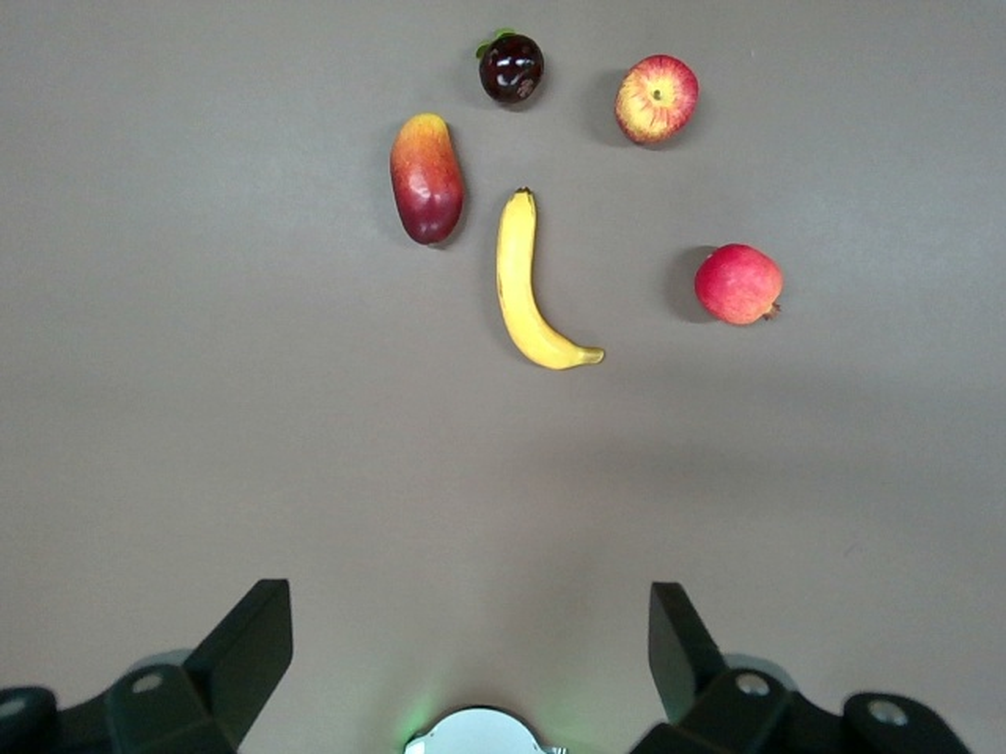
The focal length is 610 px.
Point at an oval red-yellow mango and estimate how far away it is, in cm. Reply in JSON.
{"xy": [428, 181], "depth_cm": 57.3}
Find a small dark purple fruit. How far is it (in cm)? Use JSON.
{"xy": [511, 66], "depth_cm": 55.5}
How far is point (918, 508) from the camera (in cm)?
67.1
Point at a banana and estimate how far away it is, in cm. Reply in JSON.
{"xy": [546, 346], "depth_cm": 62.3}
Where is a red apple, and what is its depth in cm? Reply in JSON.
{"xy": [657, 93], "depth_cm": 54.1}
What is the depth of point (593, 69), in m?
0.599
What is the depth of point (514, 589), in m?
0.711
